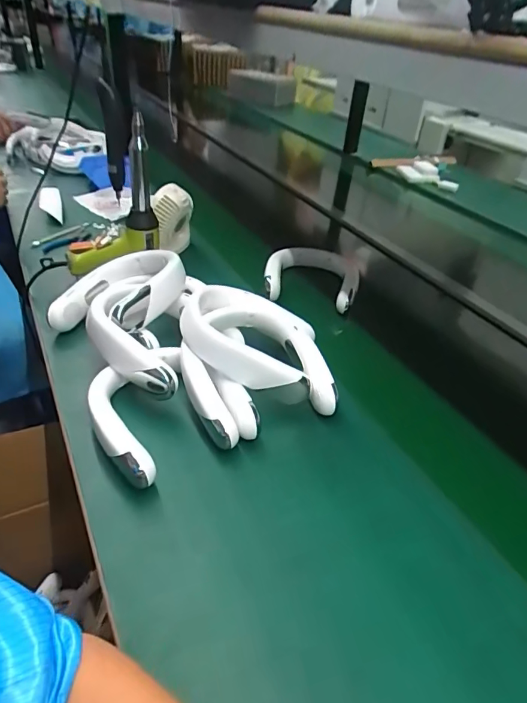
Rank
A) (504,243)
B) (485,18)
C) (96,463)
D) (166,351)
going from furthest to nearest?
(504,243) > (166,351) > (96,463) > (485,18)

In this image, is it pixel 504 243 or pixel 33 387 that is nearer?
pixel 33 387

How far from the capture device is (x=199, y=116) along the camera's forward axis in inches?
95.46

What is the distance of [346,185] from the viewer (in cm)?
199.8

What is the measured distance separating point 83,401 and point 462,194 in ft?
5.180

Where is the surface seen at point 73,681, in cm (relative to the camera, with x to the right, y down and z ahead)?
(-13.2, 22.8, 31.6)

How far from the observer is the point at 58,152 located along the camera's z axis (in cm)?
129.5

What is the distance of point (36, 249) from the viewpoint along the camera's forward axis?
37.37 inches

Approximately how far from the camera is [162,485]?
545 millimetres

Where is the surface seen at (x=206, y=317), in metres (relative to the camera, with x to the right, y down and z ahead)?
(-0.083, -0.050, 0.672)

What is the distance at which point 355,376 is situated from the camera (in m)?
0.677

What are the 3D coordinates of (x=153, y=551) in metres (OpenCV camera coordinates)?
(-0.116, 0.211, 0.480)

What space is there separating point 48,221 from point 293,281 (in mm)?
573

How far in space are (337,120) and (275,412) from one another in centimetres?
250.4

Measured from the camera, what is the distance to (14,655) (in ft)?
0.896

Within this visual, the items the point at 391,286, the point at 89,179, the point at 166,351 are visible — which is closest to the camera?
the point at 166,351

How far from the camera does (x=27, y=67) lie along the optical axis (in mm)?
2160

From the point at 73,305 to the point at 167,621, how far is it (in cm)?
50.6

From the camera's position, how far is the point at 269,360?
0.600m

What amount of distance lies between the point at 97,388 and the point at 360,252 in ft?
7.476

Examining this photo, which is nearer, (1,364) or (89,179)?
(1,364)

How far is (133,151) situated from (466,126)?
1.756 meters

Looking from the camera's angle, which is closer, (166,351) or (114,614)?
(114,614)
